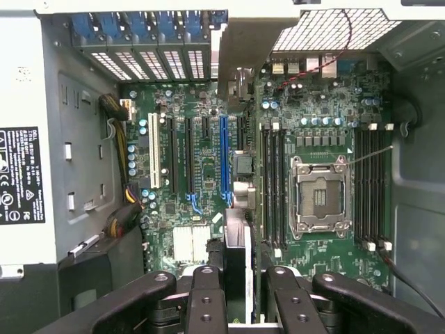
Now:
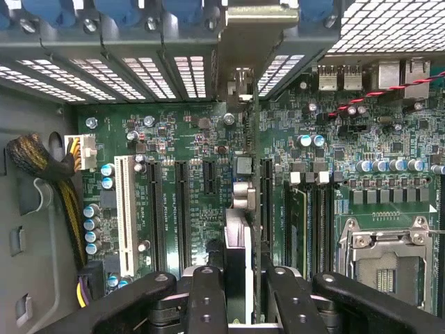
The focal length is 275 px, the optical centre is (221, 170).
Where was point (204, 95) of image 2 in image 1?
[203, 76]
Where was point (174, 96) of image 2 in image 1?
[185, 77]
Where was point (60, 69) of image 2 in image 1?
[131, 57]
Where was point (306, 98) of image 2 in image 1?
[266, 79]
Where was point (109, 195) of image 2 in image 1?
[143, 139]
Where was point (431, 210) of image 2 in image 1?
[348, 151]
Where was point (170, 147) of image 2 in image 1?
[182, 110]
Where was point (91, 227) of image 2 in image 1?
[132, 158]
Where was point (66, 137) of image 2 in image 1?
[121, 100]
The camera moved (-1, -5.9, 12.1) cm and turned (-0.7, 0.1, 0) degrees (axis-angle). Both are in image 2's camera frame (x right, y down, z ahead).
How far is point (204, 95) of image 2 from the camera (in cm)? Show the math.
Match in image 1: (203, 76)
Lens distortion: small
With the camera's turn undone = (203, 76) rotated by (0.7, -0.1, 0) degrees = (202, 72)
Disparity in y = 72 − 95 = -23 px
Pixels from centre = 72 − 170 = -98 px
Depth = (focal length × move down − pixels from centre × move ahead) ÷ disparity = (275 × (-5.9) − (-98) × 12.1) ÷ (-23) = (-1622.5 − (-1185.8)) ÷ (-23) = -436.7 ÷ (-23) = 19.0 cm
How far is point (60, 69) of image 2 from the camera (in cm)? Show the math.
Match in image 1: (131, 57)
Lens distortion: small
With the camera's turn undone = (131, 57) rotated by (0.7, -0.1, 0) degrees = (130, 53)
Disparity in x = 130 − 60 = 70 px
Pixels from centre = 130 − 221 = -91 px
Depth = (focal length × move right − pixels from centre × move ahead) ÷ disparity = (275 × (-1) − (-91) × 12.1) ÷ 70 = (-275 − (-1101.1)) ÷ 70 = 826.1 ÷ 70 = 11.8 cm
